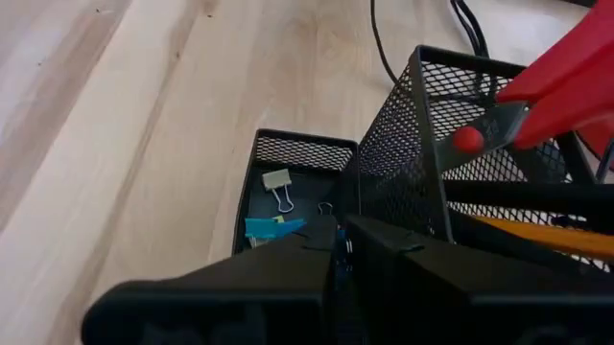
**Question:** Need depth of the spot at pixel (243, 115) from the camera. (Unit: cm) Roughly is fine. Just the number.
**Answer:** 20

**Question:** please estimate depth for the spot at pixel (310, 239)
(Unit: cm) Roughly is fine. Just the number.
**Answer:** 7

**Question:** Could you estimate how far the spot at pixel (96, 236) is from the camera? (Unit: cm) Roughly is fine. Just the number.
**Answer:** 15

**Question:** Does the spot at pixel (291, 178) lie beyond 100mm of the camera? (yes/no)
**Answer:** yes

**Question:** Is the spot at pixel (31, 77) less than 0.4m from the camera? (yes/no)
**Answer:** yes

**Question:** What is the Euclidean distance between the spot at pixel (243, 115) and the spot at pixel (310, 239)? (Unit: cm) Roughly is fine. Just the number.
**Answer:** 14

